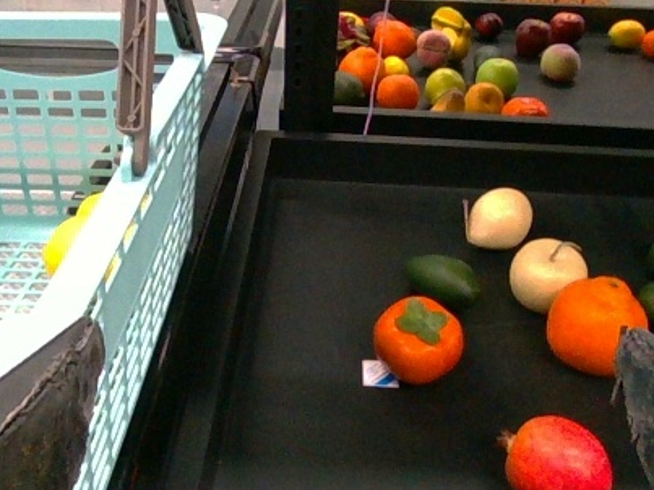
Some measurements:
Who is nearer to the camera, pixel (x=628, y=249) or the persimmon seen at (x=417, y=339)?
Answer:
The persimmon seen at (x=417, y=339)
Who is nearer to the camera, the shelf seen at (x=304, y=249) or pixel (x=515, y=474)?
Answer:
Pixel (x=515, y=474)
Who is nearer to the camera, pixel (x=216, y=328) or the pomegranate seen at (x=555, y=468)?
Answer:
The pomegranate seen at (x=555, y=468)
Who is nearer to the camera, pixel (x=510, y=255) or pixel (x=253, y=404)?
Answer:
Pixel (x=253, y=404)
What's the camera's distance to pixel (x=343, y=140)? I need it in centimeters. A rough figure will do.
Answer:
Roughly 94 cm
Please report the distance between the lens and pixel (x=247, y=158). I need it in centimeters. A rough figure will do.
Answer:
Roughly 85 cm
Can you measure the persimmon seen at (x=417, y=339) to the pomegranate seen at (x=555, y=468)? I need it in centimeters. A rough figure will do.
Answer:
Roughly 17 cm
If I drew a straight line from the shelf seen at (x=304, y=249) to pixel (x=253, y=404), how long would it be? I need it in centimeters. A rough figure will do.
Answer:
Roughly 26 cm
